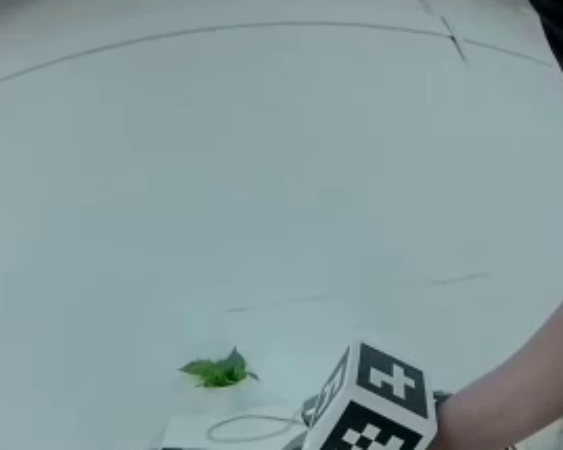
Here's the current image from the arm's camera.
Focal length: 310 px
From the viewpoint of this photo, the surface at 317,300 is 1037mm away.
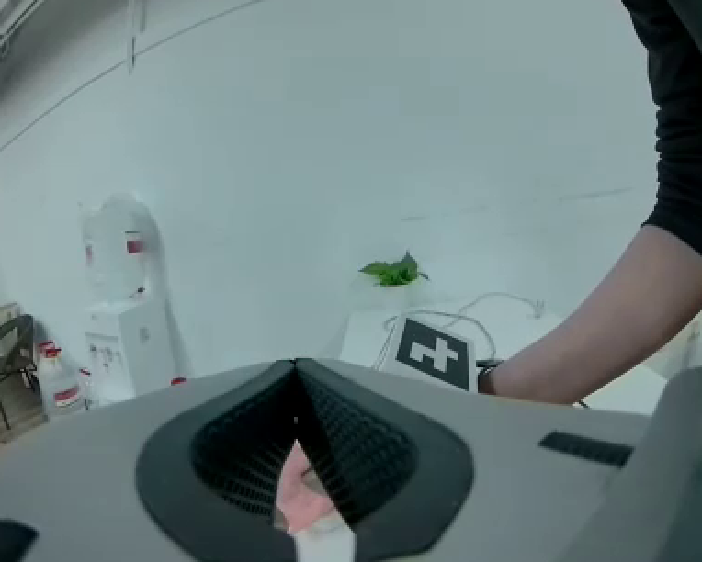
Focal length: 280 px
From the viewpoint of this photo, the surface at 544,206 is 955mm away.
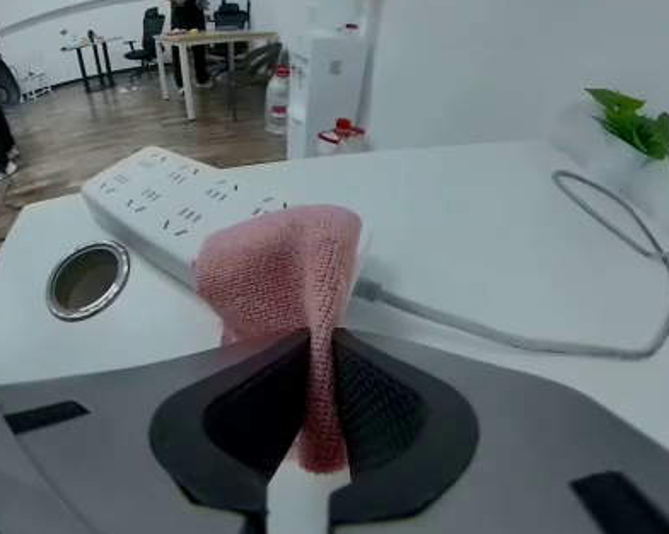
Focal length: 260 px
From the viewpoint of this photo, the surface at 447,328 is 168mm away.
